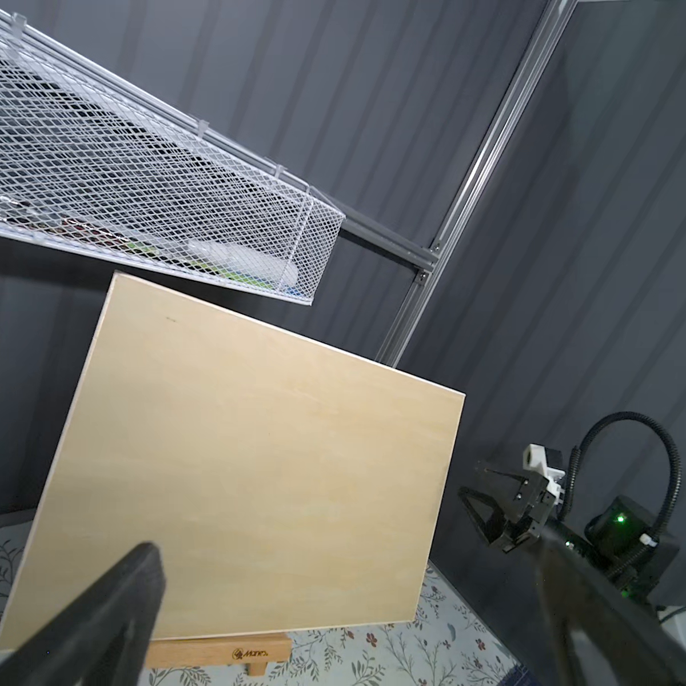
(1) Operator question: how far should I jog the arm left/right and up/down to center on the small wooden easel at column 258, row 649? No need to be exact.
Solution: left 4 inches, down 14 inches
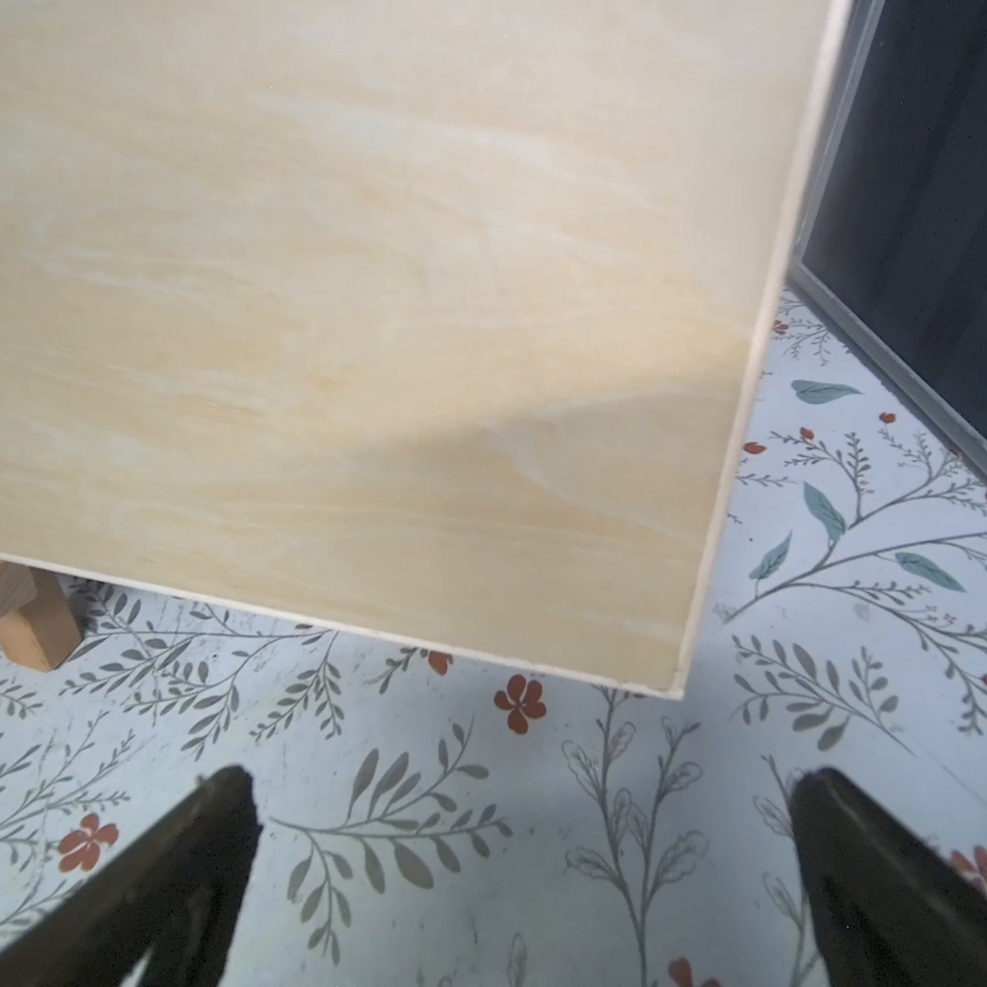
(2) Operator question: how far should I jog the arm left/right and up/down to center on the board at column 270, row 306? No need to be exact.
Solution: left 2 inches, up 3 inches
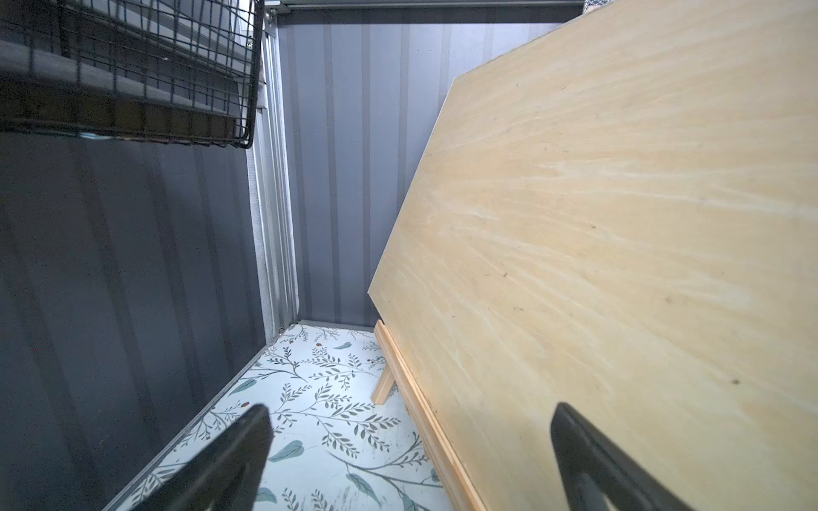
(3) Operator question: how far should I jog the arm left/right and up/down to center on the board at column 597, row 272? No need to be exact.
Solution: right 4 inches, up 1 inch
